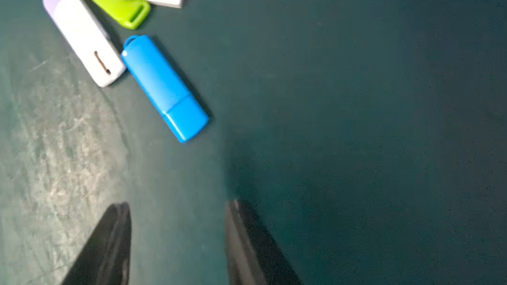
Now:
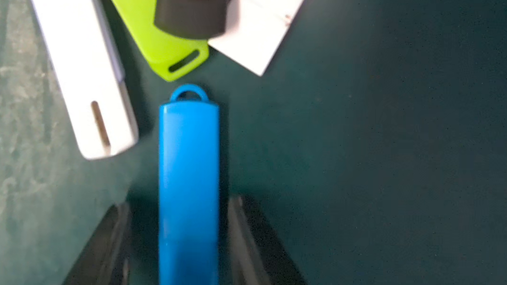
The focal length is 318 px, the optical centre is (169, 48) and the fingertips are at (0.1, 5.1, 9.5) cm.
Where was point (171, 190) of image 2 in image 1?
[149, 85]
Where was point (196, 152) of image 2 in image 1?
[151, 61]
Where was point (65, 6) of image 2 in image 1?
[67, 8]
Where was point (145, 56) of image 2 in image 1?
[116, 19]
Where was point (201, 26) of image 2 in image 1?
out of view
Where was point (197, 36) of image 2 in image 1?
out of view
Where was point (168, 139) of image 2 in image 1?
[132, 59]
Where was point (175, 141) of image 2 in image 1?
[136, 60]
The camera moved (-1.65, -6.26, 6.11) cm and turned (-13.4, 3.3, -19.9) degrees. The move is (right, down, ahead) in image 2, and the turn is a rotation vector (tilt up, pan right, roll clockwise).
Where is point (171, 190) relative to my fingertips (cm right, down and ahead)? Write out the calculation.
In image 1: (149, 85)
Lens distortion: small
Without the rotation = (149, 85) rotated by (13.4, -3.3, 19.9) degrees = (132, -1)
Parallax in y = -1 − 190 = -191 px
Pixels from centre = -1 − 48 = -49 px
Depth = (focal length × move down − pixels from centre × move ahead) ÷ parallax = (318 × (-6.26) − (-49) × 6.11) ÷ (-191) = (-1990.68 − (-299.39)) ÷ (-191) = -1691.29 ÷ (-191) = 8.9 cm
Right of the camera ≈ 0.1 cm
Down from the camera ≈ 3.7 cm
Offset = (right, down, depth) − fingertips = (0.1, 3.7, 8.9) − (0.1, 5.1, 9.5) = (0.0, -1.4, -0.6) cm
Between the fingers? maybe
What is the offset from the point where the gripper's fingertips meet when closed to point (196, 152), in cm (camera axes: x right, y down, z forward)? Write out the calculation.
In image 1: (151, 61)
Lens distortion: small
Without the rotation = (151, 61) rotated by (13.4, -3.3, 19.9) degrees = (142, -23)
Parallax in y = -23 − 152 = -175 px
Pixels from centre = -23 − 48 = -71 px
Depth = (focal length × move down − pixels from centre × move ahead) ÷ parallax = (318 × (-6.26) − (-71) × 6.11) ÷ (-175) = (-1990.68 − (-433.81)) ÷ (-175) = -1556.87 ÷ (-175) = 8.9 cm
Right of the camera ≈ 0.8 cm
Down from the camera ≈ 2.7 cm
Offset = (right, down, depth) − fingertips = (0.8, 2.7, 8.9) − (0.1, 5.1, 9.5) = (0.7, -2.4, -0.6) cm
Between the fingers? no
